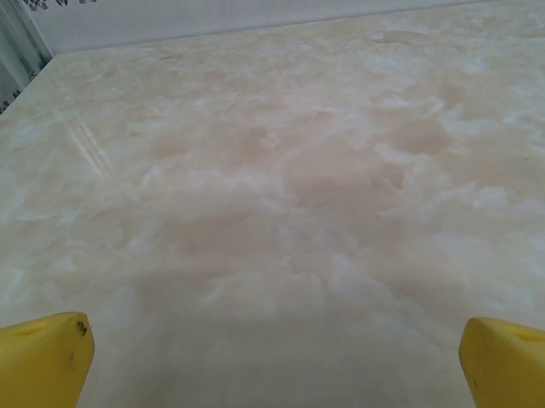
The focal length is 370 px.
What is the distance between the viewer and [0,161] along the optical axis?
0.942ft

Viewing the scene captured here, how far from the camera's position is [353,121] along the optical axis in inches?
10.19

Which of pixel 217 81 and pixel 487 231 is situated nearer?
pixel 487 231

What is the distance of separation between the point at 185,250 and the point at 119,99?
0.19 m

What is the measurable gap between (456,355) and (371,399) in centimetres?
3.9

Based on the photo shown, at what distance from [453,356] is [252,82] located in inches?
9.85

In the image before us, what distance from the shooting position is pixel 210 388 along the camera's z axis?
15.3cm

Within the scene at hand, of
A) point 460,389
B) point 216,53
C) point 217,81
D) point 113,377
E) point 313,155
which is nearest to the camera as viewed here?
point 460,389

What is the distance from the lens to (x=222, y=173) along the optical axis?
9.46 inches

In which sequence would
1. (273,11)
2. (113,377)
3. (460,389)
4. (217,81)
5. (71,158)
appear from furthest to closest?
(273,11) → (217,81) → (71,158) → (113,377) → (460,389)

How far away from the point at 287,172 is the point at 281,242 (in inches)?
2.11

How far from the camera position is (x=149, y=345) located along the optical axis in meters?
0.17

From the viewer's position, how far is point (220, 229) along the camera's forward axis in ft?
0.69

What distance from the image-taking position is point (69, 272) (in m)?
0.20

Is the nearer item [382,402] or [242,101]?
[382,402]

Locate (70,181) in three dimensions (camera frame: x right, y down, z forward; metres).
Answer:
(-0.142, -0.016, 0.258)

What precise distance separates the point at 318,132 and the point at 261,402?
6.76 inches

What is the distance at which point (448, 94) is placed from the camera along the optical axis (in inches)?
10.40

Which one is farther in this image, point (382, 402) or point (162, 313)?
point (162, 313)

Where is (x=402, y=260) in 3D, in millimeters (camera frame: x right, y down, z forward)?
(63, 27, 180)

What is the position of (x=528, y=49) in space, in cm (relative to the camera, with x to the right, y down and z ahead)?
(20.4, -12.3, 29.1)

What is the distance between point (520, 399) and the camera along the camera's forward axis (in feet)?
0.24

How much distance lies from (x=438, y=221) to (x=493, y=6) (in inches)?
11.08
